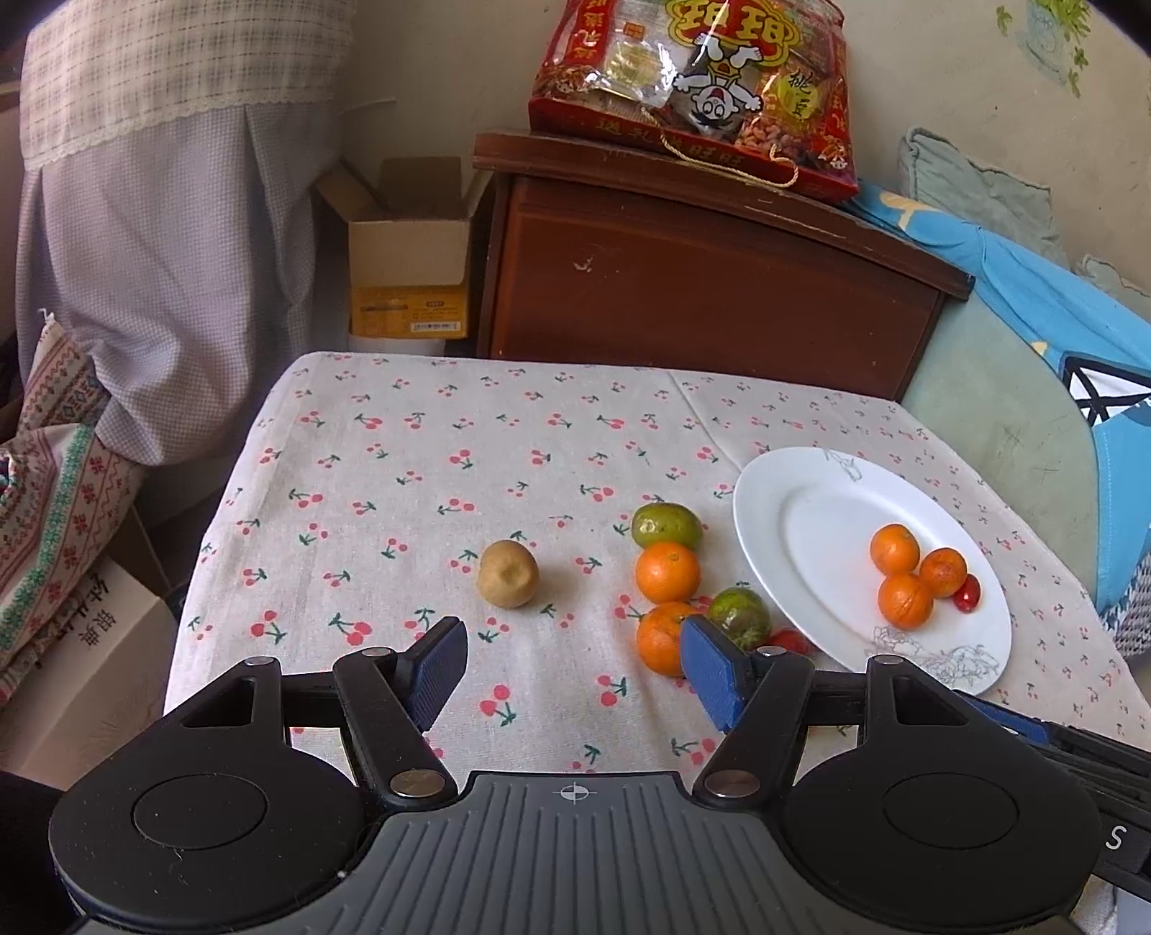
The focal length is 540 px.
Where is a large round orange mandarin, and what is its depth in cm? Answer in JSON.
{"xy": [669, 566], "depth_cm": 23.3}
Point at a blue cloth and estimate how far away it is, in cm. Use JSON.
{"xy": [1008, 290], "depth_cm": 36.4}
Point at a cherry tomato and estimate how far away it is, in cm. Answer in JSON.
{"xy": [965, 598], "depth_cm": 26.0}
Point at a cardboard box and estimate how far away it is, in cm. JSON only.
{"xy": [409, 229], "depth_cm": 46.4}
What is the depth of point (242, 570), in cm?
20.7
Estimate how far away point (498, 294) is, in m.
0.410
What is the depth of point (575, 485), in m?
0.299
